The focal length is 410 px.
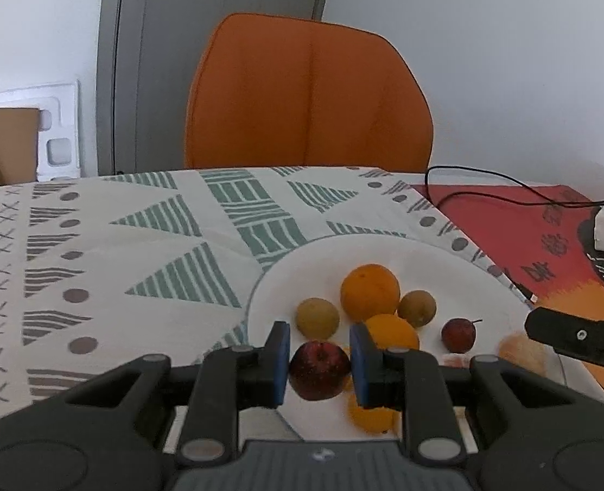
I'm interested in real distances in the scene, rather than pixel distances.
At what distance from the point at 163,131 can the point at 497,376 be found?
162.7cm

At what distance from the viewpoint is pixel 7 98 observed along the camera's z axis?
44.54 inches

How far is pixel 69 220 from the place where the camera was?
30.9 centimetres

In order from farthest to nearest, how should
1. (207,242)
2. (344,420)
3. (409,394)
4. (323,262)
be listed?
(207,242)
(323,262)
(344,420)
(409,394)

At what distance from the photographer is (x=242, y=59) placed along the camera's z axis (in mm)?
588

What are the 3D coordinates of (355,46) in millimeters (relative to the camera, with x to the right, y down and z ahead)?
(98, -377, 697)

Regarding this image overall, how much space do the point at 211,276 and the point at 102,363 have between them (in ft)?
0.348

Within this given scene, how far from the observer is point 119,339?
22.4 centimetres

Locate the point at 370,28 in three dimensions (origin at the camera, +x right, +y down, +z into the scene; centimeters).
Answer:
(22.9, -74.4, 123.4)

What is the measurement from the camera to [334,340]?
253mm

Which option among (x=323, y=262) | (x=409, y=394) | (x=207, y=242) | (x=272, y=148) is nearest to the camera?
(x=409, y=394)

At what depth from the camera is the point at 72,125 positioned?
131.5 centimetres

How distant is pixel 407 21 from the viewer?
3.514ft

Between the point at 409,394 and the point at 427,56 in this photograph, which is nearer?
the point at 409,394

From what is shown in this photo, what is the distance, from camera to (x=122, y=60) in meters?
1.279

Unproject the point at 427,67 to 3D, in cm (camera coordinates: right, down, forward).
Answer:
(35.5, -51.2, 104.2)

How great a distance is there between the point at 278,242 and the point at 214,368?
9.71 inches

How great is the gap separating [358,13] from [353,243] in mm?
1295

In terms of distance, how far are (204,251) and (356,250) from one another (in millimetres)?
117

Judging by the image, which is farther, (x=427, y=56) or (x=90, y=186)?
(x=427, y=56)

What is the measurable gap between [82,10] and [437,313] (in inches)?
58.79

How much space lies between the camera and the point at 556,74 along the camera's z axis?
27.04 inches

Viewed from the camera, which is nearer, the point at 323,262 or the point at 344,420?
the point at 344,420
